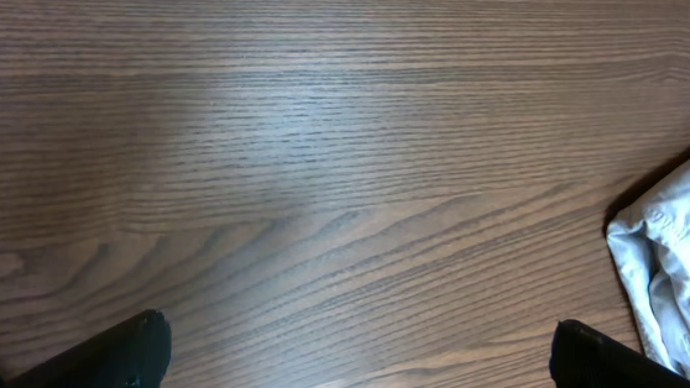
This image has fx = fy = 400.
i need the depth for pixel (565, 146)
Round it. 32 cm
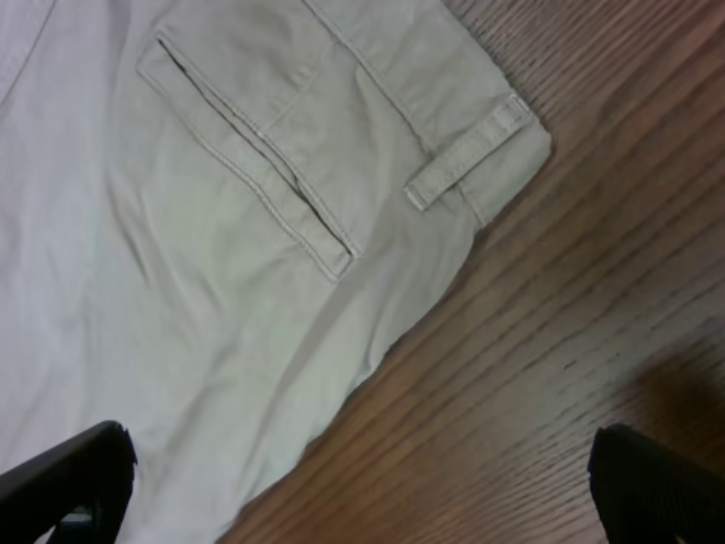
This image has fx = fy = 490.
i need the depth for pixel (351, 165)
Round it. 23 cm
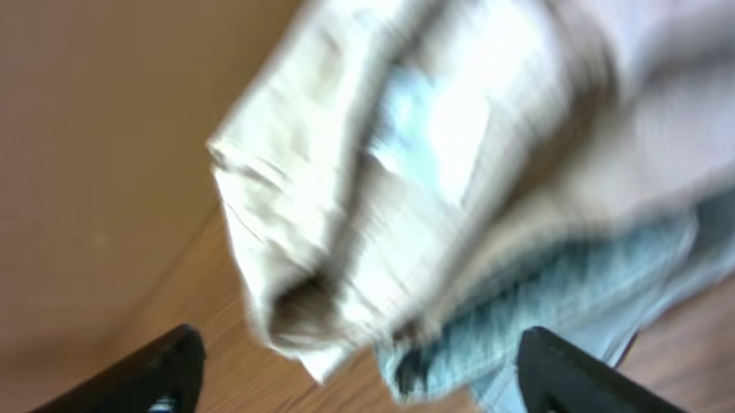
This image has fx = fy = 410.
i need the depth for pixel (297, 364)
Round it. 35 cm
